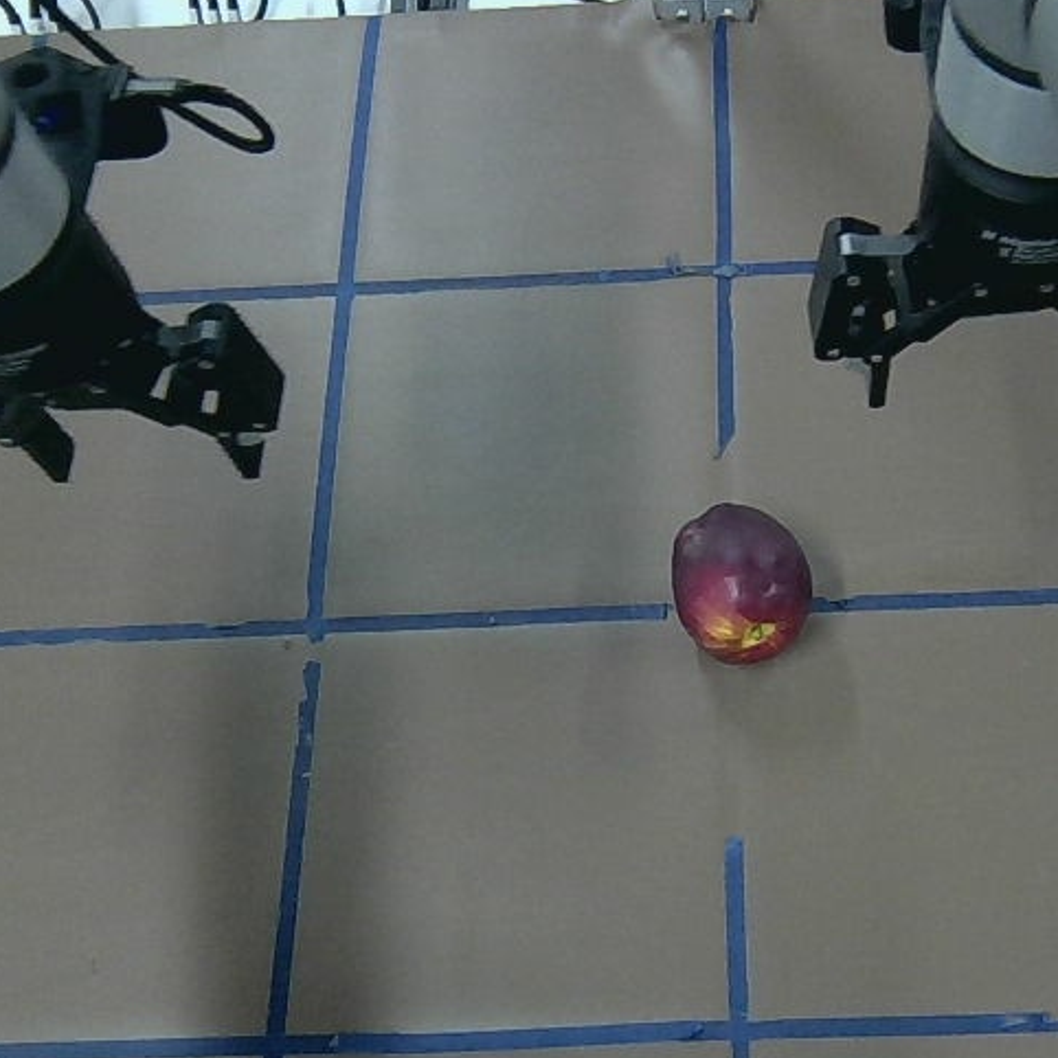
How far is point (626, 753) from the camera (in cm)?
85.2
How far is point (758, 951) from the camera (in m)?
0.801
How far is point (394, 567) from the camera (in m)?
0.907
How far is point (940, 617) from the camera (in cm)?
87.1
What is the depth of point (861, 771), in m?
0.838
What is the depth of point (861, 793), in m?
0.831
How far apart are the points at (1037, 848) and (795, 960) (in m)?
0.143
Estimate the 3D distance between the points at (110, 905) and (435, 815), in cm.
18.1
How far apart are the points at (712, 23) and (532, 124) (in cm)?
14.3
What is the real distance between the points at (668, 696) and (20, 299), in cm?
41.7
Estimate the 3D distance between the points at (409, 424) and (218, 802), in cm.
25.7
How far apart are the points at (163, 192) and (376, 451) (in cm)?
26.4
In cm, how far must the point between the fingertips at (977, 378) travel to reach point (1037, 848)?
27.1
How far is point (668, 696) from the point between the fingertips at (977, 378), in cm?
27.6
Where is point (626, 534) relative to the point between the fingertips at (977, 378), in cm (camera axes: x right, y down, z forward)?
-16.6, 5.5, 22.7
